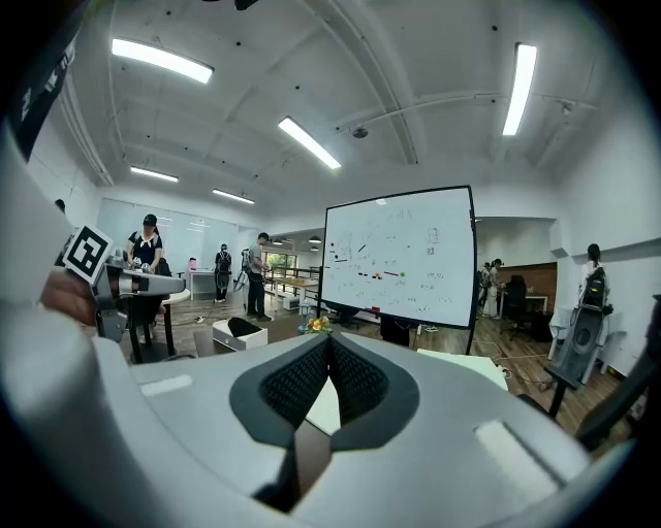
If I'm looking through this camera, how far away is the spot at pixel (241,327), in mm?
637 mm
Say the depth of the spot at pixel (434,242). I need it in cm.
89.8 cm
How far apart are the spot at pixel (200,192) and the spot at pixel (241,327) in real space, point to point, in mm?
5430 mm
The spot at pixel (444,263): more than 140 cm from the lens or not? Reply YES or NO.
NO
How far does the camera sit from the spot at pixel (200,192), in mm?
3831 mm
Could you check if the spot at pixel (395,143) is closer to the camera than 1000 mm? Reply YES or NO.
NO
